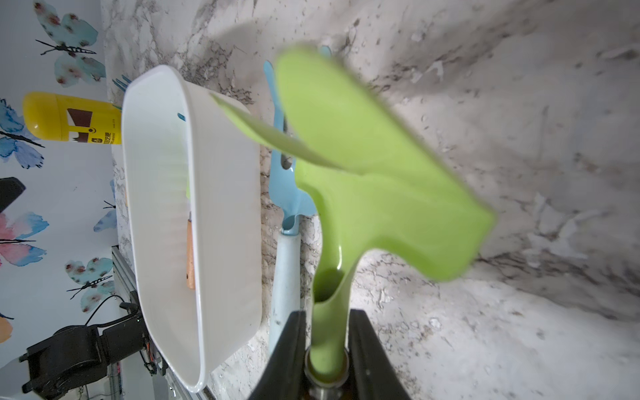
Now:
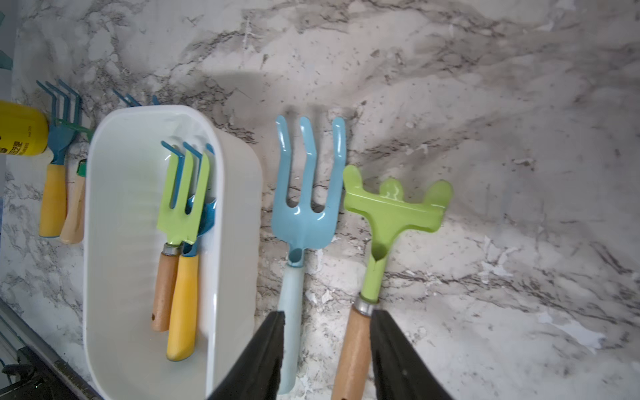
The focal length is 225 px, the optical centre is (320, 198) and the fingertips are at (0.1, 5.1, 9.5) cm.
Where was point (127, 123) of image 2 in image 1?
[141, 98]
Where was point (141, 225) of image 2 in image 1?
[173, 195]
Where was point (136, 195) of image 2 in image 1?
[166, 167]
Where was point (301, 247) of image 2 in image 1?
[295, 214]
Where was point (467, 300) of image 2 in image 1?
[501, 290]
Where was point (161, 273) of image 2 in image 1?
[186, 238]
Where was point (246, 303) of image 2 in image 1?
[249, 273]
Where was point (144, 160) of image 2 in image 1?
[170, 135]
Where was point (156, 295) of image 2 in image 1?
[187, 258]
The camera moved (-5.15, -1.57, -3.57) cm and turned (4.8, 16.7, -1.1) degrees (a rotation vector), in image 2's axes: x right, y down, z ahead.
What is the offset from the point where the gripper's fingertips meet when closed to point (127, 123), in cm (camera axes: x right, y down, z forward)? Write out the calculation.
Same point in image 1: (141, 98)
Lens distortion: small
Corrected for the turn = (141, 98) rotated by (-4.8, -16.7, 1.1) degrees = (12, 84)
Shift in x = 12 - 127 = -115 px
Pixels from centre = 12 - 320 = -308 px
Depth = (focal length · move right - pixels from centre · move ahead) / shift = (225 · (-5.15) - (-308) · (-3.57)) / (-115) = (-1158.75 - 1099.56) / (-115) = -2258.31 / (-115) = 19.6 cm
Right of the camera ≈ -17.0 cm
Down from the camera ≈ -6.2 cm
From the fingertips = (right, down, depth) - fingertips = (-17.0, -6.2, 19.6) - (0.1, 5.1, 9.5) = (-17.1, -11.3, 10.1) cm
Is that point where the fingertips would close? no
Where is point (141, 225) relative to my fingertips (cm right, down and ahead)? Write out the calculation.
Same point in image 1: (173, 195)
Lens distortion: small
Corrected for the turn = (173, 195) rotated by (-4.8, -16.7, 1.1) degrees = (53, 212)
Shift in x = 53 - 141 = -88 px
Pixels from centre = 53 - 320 = -267 px
Depth = (focal length · move right - pixels from centre · move ahead) / shift = (225 · (-5.15) - (-267) · (-3.57)) / (-88) = (-1158.75 - 953.19) / (-88) = -2111.94 / (-88) = 24.0 cm
Right of the camera ≈ -19.3 cm
Down from the camera ≈ 2.7 cm
From the fingertips = (right, down, depth) - fingertips = (-19.3, 2.7, 24.0) - (0.1, 5.1, 9.5) = (-19.4, -2.4, 14.5) cm
Is that point where the fingertips would close? no
